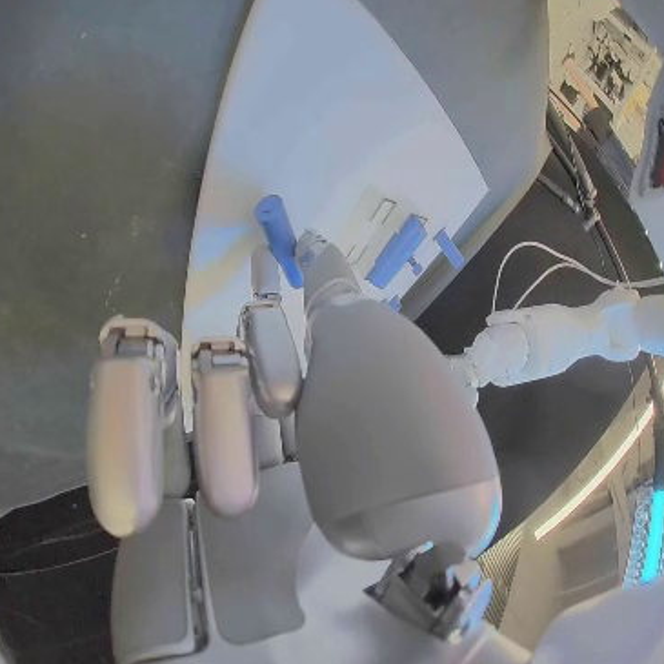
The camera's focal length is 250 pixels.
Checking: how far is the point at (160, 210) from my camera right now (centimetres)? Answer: 8.8 centimetres
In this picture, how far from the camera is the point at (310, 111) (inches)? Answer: 3.7 inches
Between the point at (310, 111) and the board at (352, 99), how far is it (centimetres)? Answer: 2.4 centimetres
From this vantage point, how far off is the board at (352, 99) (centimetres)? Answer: 10.0 centimetres
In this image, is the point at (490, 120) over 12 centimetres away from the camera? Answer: yep
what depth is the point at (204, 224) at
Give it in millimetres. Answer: 105 millimetres
